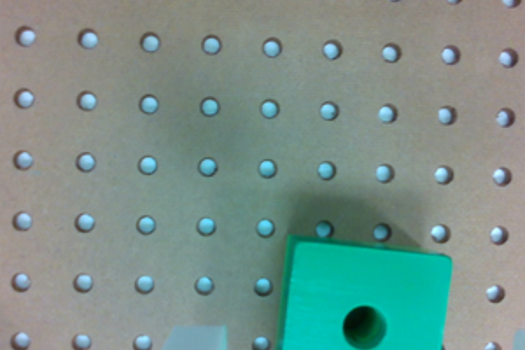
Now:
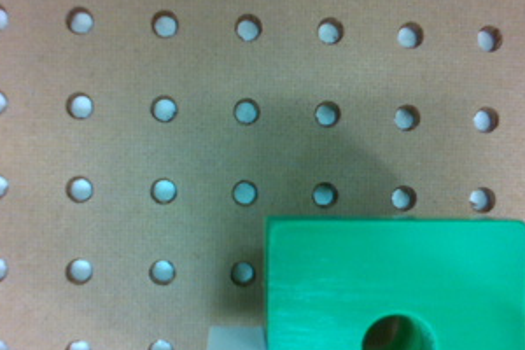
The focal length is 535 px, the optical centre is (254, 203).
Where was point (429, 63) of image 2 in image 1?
[402, 133]
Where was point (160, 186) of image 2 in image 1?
[203, 222]
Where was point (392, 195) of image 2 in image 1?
[374, 229]
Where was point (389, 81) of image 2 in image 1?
[372, 146]
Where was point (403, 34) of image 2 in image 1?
[383, 111]
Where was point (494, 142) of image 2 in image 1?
[450, 191]
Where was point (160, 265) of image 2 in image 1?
[202, 280]
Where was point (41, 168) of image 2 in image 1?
[117, 210]
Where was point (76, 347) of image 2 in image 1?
[140, 339]
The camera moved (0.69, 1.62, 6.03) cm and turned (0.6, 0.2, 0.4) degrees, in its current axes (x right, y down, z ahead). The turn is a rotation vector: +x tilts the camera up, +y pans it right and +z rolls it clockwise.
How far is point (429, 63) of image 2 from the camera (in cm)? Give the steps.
In image 1: (402, 133)
Lens distortion: small
With the camera's turn undone = (402, 133) rotated by (-0.6, -0.2, -0.4) degrees = (399, 138)
Shift in y = 138 - 63 = 75 px
Pixels from centre = 138 - 203 = -65 px
Depth = (focal length * move down - pixels from centre * move ahead) / shift = (535 * 1.62 - (-65) * 6.03) / 75 = (866.7 - (-391.95)) / 75 = 1258.65 / 75 = 16.8 cm
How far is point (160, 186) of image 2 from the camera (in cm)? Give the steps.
In image 1: (203, 222)
Lens distortion: small
With the camera's turn undone = (203, 222) rotated by (-0.6, -0.2, -0.4) degrees = (201, 228)
Shift in y = 228 - 186 = 42 px
Pixels from centre = 228 - 203 = 25 px
Depth = (focal length * move down - pixels from centre * move ahead) / shift = (535 * 1.62 - 25 * 6.03) / 42 = (866.7 - 150.75) / 42 = 715.95 / 42 = 17.0 cm
